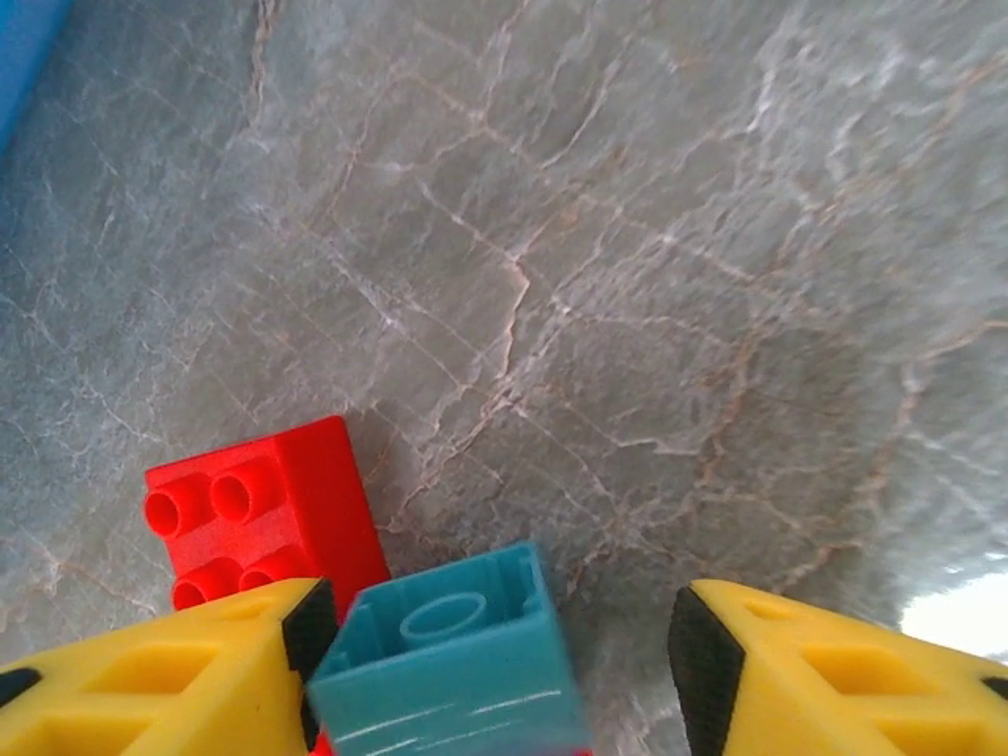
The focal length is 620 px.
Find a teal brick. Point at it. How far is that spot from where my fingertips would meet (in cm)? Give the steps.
Where the fingertips would meet: pixel (504, 608), depth ≈ 9.4 cm
Teal brick: pixel (449, 670), depth ≈ 7.6 cm
Ahead = object depth - fingertip depth = 7.6 - 9.4 = -1.8 cm
Right of the fingertips ≈ -0.7 cm
Down from the fingertips ≈ 0.1 cm
Distance = sqrt(ahead^2 + right^2 + down^2) = sqrt((-1.8)^2 + (-0.7)^2 + 0.1^2) = 1.9 cm
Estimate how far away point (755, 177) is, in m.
0.087
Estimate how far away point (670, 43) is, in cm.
8.9
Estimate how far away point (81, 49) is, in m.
0.127
